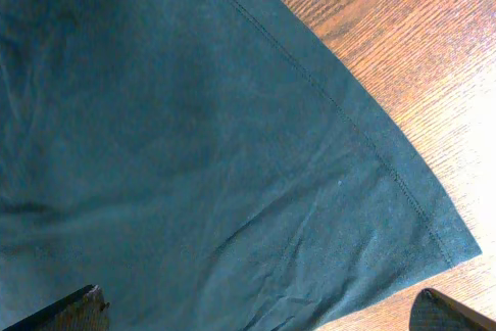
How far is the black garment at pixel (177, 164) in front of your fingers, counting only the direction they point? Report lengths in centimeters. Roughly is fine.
21 centimeters.

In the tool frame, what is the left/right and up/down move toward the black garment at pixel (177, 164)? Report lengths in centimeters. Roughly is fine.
8 centimeters to the left; 4 centimeters down.

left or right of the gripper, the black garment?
Left.

